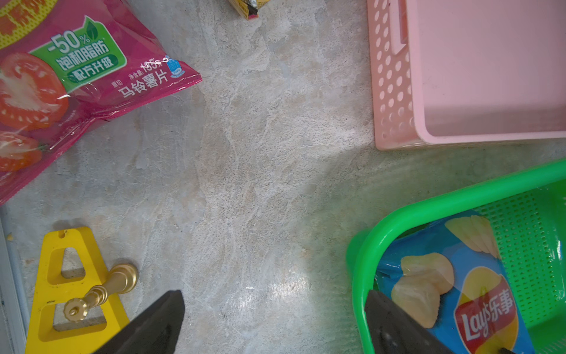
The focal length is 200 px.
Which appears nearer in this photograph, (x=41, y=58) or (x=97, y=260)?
(x=41, y=58)

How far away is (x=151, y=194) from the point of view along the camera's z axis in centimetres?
22.9

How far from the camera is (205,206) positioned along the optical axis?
0.235 metres

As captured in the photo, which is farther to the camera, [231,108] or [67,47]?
[231,108]

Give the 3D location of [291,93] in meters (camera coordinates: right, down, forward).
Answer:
(0.019, -0.106, 0.247)

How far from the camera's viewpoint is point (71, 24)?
15.4cm

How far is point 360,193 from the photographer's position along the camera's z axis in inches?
9.94

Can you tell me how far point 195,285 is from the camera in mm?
231

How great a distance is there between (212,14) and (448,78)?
314mm

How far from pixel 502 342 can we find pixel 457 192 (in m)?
0.129

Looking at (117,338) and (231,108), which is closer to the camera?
(117,338)

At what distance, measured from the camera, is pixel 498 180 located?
16.8cm

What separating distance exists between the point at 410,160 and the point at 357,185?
0.258 ft

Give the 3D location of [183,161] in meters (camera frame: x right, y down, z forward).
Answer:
(-0.109, -0.024, 0.234)

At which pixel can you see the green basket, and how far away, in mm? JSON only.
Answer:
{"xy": [429, 211], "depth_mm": 158}

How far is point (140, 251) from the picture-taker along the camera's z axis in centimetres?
22.7

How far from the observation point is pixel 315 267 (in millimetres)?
245

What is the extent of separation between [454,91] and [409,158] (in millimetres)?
106
